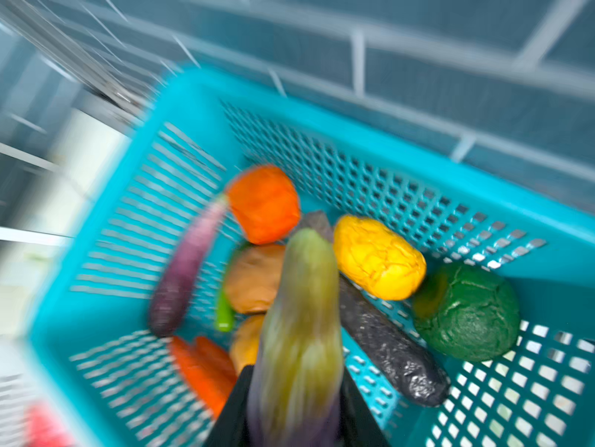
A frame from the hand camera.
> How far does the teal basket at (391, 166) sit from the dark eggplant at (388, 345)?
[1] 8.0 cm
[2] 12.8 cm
[2]
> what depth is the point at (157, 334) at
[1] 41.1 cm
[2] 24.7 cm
[2]
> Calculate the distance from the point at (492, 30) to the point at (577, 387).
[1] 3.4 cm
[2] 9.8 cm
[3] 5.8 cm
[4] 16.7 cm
[4]
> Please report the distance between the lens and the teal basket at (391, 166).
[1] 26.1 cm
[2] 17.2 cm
[2]
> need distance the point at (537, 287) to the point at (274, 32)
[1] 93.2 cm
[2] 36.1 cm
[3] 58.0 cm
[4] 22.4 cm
[4]
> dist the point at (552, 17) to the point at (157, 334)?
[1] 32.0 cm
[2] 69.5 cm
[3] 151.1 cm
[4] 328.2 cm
[1]
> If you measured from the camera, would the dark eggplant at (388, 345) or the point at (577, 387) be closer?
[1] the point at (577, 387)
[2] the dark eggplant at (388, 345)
[1]
